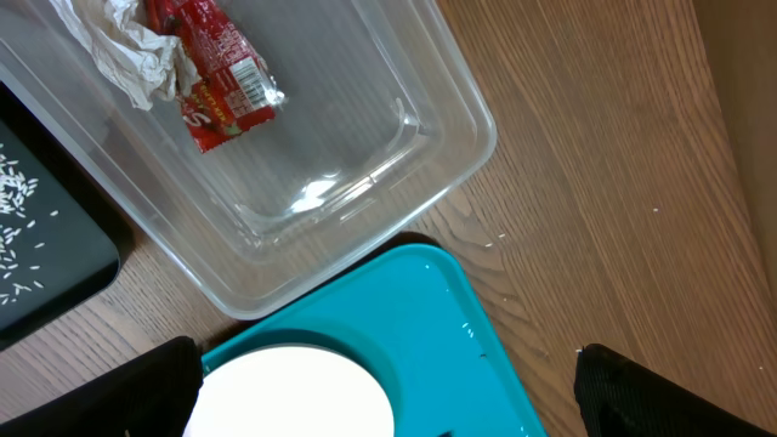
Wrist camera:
fingertips to the red wrapper, full move in tool frame pls
10.5 cm to the left; 2.7 cm up; 19.7 cm forward
